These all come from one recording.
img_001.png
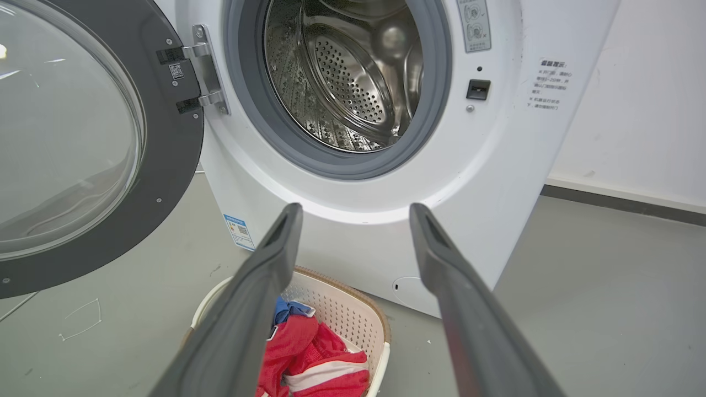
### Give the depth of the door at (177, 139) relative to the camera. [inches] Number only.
17.1

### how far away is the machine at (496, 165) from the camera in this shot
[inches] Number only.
13.1

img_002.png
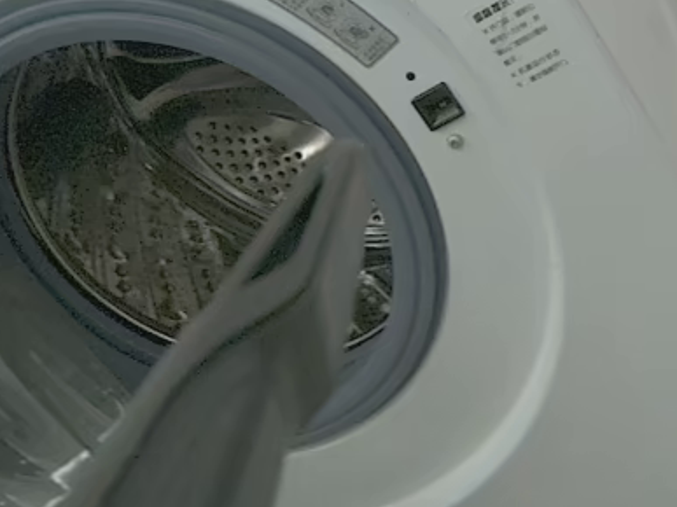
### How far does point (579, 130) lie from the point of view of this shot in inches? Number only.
17.1

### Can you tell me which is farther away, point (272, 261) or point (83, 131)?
point (83, 131)

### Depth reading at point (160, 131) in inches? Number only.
38.9

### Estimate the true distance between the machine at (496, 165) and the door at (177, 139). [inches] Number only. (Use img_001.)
18.6

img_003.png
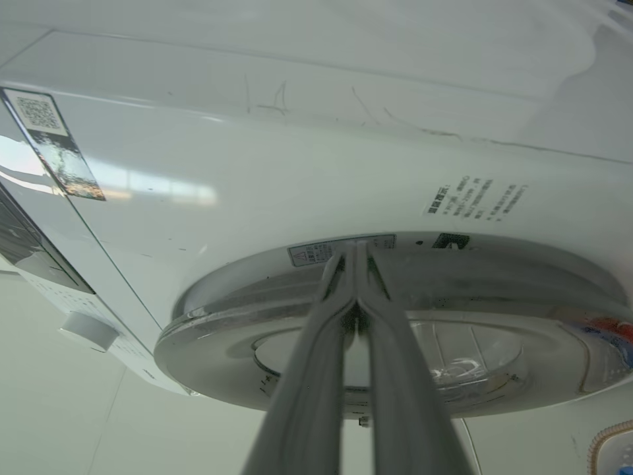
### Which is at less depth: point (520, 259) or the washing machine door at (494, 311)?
washing machine door at (494, 311)

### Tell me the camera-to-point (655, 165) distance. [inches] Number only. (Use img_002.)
17.2

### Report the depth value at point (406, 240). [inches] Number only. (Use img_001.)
18.5

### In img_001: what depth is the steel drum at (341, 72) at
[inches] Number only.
29.4

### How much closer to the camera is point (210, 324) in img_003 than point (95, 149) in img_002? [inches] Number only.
26.5

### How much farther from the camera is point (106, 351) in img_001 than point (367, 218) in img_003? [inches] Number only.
14.4

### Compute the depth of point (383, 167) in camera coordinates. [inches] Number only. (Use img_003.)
6.5

